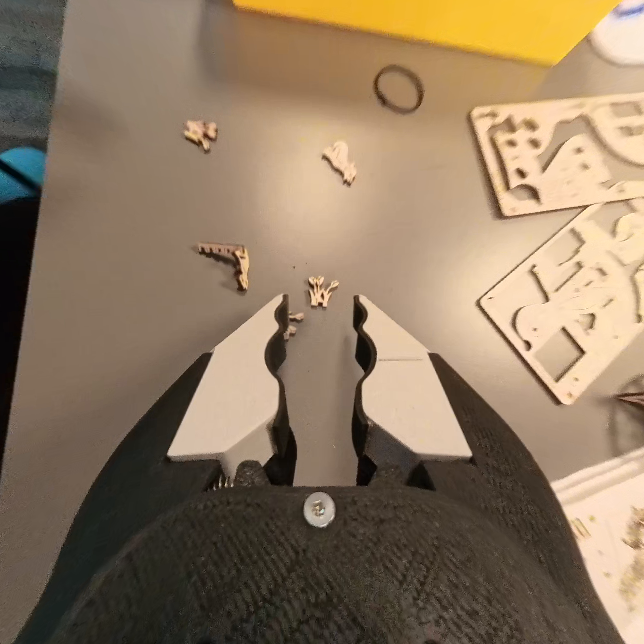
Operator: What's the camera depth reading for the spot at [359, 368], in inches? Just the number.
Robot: 6.8
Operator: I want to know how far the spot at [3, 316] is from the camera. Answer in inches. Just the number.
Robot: 6.2
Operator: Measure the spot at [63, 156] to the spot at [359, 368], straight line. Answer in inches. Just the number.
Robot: 9.1
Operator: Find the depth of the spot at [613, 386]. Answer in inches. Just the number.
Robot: 7.5
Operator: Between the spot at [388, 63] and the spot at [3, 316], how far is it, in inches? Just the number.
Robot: 12.3
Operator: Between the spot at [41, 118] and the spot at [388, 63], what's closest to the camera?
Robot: spot at [388, 63]
